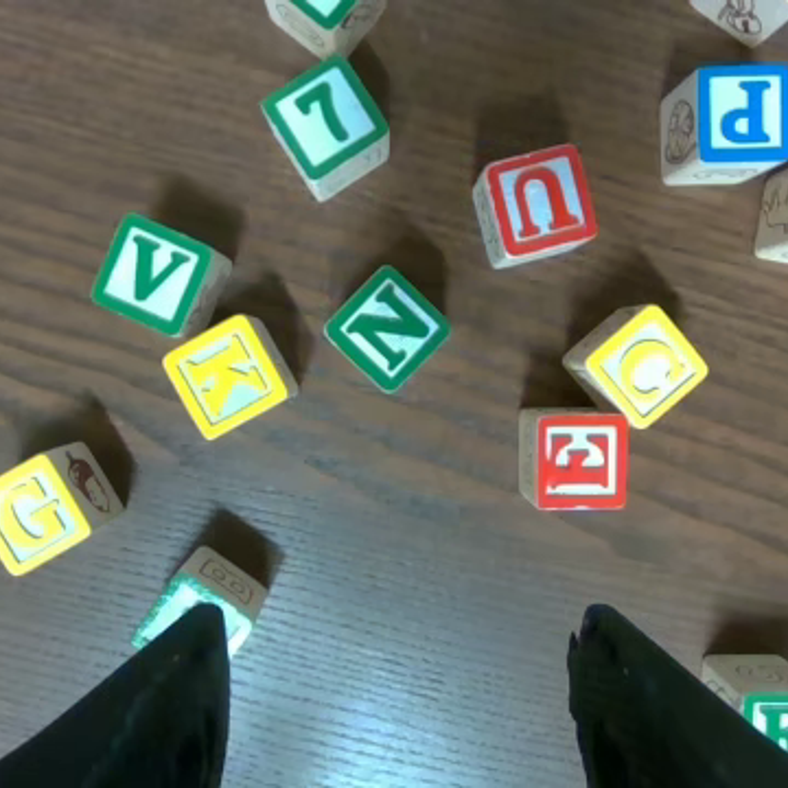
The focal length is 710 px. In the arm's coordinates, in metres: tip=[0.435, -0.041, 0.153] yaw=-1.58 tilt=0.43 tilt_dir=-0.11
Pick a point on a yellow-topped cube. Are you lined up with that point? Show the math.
Yellow-topped cube: pixel (42, 506)
Spot straight below the gripper: (370, 477)
Offset right in the picture ≈ -0.103 m
Offset up in the picture ≈ -0.006 m
Picture right, in the arm's axes = (cos(yaw), sin(yaw)) = (cos(-1.58), sin(-1.58)) = (-0.009, -1.000)
Picture up, in the arm's axes = (-sin(yaw), cos(yaw)) = (1.000, -0.009)
Move = offset right × picture right + offset up × picture up = -0.103 × (-0.009, -1.000) + (-0.006) × (1.000, -0.009) = (-0.005, 0.103) m
New position = tip + move = (0.435, -0.041) + (-0.005, 0.103) = (0.430, 0.062) m
Length of the move = √((-0.005)² + 0.103²) = 0.103 m
Lined up (within 0.02 m)? 0.103 ≥ 0.02, so no
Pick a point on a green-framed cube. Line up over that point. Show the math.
Green-framed cube: pixel (386, 327)
Spot straight below the gripper: (370, 477)
Offset right in the picture ≈ 0.004 m
Offset up in the picture ≈ 0.051 m
Picture right, in the arm's axes = (cos(yaw), sin(yaw)) = (cos(-1.58), sin(-1.58)) = (-0.009, -1.000)
Picture up, in the arm's axes = (-sin(yaw), cos(yaw)) = (1.000, -0.009)
Move = offset right × picture right + offset up × picture up = 0.004 × (-0.009, -1.000) + 0.051 × (1.000, -0.009) = (0.051, -0.004) m
New position = tip + move = (0.435, -0.041) + (0.051, -0.004) = (0.486, -0.045) m
Length of the move = √(0.051² + (-0.004)²) = 0.051 m
Already lined up (within 0.02 m)? 0.051 ≥ 0.02, so no
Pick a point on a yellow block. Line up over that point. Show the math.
Yellow block: pixel (644, 364)
Spot straight below the gripper: (370, 477)
Offset right in the picture ≈ 0.085 m
Offset up in the picture ≈ 0.041 m
Picture right, in the arm's axes = (cos(yaw), sin(yaw)) = (cos(-1.58), sin(-1.58)) = (-0.009, -1.000)
Picture up, in the arm's axes = (-sin(yaw), cos(yaw)) = (1.000, -0.009)
Move = offset right × picture right + offset up × picture up = 0.085 × (-0.009, -1.000) + 0.041 × (1.000, -0.009) = (0.040, -0.085) m
New position = tip + move = (0.435, -0.041) + (0.040, -0.085) = (0.475, -0.126) m
Length of the move = √(0.040² + (-0.085)²) = 0.094 m
Already lined up (within 0.02 m)? 0.094 ≥ 0.02, so no
